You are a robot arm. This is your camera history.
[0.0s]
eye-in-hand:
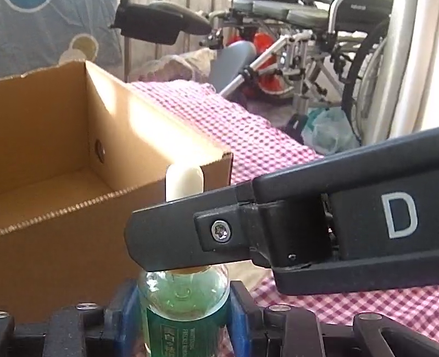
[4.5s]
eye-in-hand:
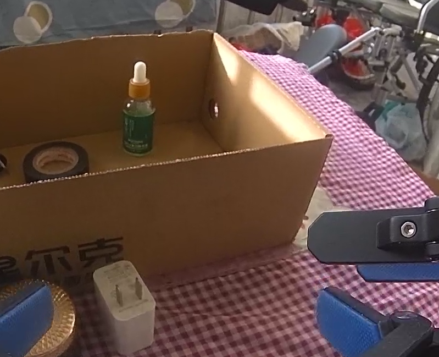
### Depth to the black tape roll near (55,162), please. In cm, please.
37

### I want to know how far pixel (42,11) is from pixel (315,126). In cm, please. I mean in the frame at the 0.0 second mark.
106

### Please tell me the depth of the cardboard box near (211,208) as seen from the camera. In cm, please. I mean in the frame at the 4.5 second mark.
27

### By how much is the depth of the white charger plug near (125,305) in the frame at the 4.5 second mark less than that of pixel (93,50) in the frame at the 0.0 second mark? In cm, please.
130

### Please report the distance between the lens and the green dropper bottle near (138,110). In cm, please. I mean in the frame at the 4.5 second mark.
38

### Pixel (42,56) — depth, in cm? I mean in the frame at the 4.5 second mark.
36

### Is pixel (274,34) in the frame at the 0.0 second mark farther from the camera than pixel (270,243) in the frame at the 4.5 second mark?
yes

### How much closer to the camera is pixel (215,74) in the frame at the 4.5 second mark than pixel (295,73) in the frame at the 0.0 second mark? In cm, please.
75

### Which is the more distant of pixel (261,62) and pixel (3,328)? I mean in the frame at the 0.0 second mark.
pixel (261,62)

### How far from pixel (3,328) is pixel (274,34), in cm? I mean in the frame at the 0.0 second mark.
159

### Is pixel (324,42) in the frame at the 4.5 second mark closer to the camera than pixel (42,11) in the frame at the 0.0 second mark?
yes

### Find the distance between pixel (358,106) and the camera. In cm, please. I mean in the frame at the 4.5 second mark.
161

